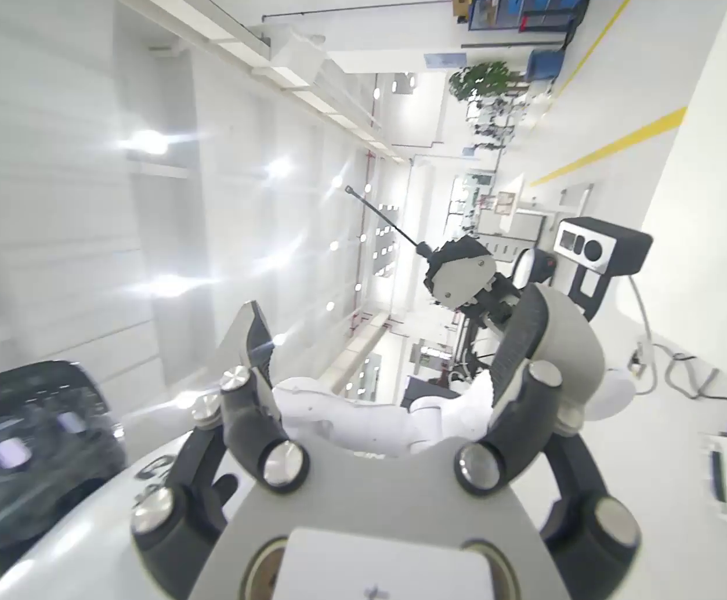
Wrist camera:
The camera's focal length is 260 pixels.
* **range to the point at (488,158):** 6.15 metres
* **range to the point at (418,317):** 7.59 metres
* **nearer item, the point at (205,510) vs the point at (191,93):** the point at (205,510)
* **the point at (126,389) camera distance:** 3.44 metres
* **camera range to the point at (545,57):** 3.40 metres
* **the point at (197,314) camera range:** 4.22 metres
* **true distance the point at (205,510) to the point at (197,314):** 4.82 metres
